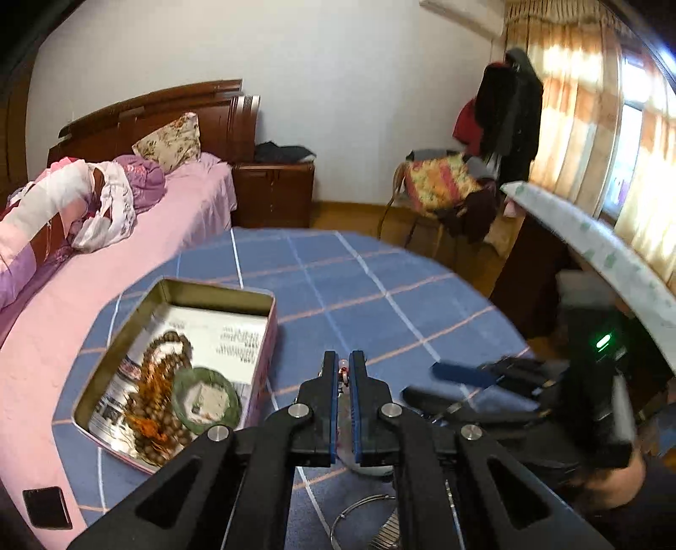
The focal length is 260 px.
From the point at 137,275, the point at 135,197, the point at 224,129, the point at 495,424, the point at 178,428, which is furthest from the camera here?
the point at 224,129

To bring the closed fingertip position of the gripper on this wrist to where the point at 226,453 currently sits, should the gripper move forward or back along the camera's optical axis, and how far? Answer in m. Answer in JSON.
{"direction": "back", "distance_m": 0.074}

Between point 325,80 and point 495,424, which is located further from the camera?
point 325,80

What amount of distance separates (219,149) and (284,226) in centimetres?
71.8

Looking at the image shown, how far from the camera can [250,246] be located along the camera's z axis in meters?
0.39

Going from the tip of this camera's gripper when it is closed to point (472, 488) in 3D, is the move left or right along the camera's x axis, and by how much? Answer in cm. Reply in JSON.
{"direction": "right", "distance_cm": 3.4}

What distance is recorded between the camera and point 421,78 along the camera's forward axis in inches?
59.32

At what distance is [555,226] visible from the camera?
0.79 m

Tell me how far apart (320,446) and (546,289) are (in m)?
1.32

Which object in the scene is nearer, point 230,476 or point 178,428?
point 230,476

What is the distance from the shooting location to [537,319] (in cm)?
108.1

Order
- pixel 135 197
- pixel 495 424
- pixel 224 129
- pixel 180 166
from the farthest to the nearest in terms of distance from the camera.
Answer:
pixel 224 129 > pixel 180 166 > pixel 135 197 > pixel 495 424

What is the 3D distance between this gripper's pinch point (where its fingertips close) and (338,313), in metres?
0.19

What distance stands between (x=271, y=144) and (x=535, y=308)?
1970 mm

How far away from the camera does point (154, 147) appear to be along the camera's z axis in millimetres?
1098

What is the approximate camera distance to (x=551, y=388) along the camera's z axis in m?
0.13

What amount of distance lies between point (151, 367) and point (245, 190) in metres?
1.54

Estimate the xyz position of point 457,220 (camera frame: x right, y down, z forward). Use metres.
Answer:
(0.592, -0.363, 1.191)

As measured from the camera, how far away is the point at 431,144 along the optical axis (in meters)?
1.91

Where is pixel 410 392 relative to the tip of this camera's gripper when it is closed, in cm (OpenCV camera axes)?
(5.1, 3.8, 4.4)

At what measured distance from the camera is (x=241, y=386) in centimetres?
21.9

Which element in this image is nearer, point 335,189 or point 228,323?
point 228,323

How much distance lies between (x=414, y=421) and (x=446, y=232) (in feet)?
4.36

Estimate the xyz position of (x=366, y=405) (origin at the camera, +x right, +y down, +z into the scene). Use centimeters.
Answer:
(0.9, 3.8, 8.1)

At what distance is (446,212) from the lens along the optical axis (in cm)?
123.1

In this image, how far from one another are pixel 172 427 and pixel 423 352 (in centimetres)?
26.7

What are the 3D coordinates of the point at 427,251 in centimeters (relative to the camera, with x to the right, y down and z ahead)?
(60.1, -27.6, 171.7)
